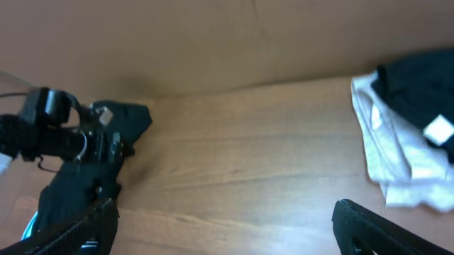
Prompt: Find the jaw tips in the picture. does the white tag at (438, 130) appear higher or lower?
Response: Higher.

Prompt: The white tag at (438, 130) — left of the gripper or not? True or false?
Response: False.

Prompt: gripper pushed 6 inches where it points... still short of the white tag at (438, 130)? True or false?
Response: True.

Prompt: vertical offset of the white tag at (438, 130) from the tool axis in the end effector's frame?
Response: 3.0 inches down.

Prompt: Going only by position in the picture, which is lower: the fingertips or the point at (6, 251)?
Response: The point at (6, 251).

